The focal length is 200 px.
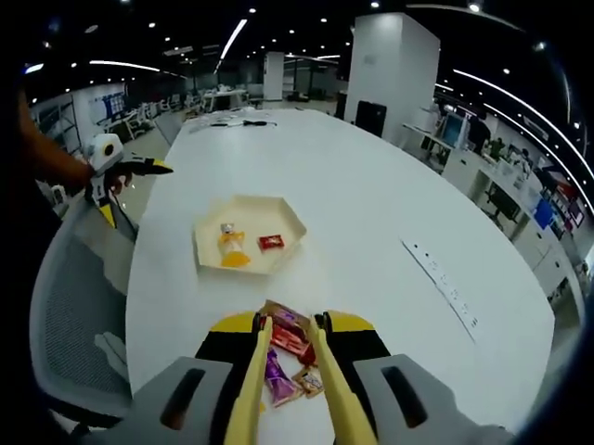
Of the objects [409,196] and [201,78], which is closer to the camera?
[409,196]

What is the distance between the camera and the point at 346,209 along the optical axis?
0.470 m

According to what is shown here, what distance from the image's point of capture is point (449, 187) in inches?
25.99

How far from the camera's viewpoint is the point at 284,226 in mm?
399

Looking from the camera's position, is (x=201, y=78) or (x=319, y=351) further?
(x=201, y=78)

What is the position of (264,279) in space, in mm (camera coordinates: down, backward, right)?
(86, -314, -47)

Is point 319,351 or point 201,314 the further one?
point 201,314

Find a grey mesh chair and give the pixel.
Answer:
(74,306)

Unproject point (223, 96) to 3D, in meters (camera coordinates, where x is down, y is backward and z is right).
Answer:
(-3.676, -4.365, -1.974)

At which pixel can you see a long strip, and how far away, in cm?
[441,278], 31.9 cm

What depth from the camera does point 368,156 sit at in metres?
0.770

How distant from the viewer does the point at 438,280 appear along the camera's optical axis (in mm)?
317

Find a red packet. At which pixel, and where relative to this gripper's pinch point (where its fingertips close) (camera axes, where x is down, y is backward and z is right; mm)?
[271,243], offset (-27, -223, -51)

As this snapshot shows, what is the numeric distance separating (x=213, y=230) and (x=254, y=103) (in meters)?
6.057

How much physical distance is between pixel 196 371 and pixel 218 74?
23.309ft

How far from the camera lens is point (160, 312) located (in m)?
0.242

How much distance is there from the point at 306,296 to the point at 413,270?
22.8 cm

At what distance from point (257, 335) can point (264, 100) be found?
257.03 inches

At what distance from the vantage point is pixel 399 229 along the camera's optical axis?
1.405 feet

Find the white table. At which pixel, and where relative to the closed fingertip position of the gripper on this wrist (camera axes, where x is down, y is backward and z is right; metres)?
(371,185), offset (-0.186, -0.444, 0.234)

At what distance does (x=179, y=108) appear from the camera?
489.5 centimetres

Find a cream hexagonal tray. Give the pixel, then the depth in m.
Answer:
[269,215], 0.424 m
